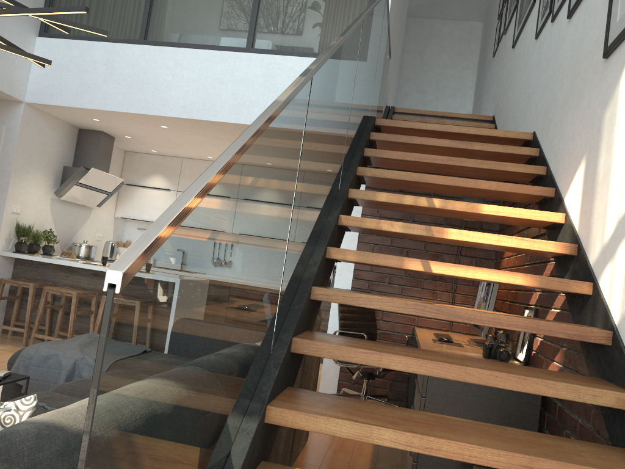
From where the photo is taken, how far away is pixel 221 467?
1.36 metres

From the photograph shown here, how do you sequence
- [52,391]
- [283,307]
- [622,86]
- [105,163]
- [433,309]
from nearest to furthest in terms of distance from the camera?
[283,307] → [433,309] → [622,86] → [52,391] → [105,163]

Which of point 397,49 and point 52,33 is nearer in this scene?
point 52,33

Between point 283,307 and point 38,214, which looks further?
point 38,214

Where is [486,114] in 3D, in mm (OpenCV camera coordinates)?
(2169, -1493, 6738)

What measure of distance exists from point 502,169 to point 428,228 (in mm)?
991

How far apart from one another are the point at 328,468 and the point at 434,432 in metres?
1.74

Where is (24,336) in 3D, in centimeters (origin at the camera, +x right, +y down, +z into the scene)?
(-276, 97, 518)

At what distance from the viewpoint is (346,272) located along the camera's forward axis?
16.0 feet

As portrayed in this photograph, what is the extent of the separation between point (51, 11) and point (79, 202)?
4387 millimetres

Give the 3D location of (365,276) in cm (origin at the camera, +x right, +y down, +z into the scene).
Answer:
(47, 38, 486)

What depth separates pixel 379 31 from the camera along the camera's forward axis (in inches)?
150

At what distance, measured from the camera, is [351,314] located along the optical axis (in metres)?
4.51

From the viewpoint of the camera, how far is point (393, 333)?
4787 mm

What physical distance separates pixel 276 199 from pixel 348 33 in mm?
1211

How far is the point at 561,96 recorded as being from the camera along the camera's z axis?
3116 mm

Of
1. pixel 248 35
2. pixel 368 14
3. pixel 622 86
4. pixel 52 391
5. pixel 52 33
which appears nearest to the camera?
pixel 622 86

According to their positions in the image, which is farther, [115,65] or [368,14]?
[115,65]

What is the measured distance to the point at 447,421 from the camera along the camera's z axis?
1.70 meters

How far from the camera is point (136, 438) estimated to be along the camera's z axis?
2.85 ft

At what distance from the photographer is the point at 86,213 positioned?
6908 millimetres

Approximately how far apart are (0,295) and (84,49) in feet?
8.53

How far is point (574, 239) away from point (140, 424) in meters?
2.22
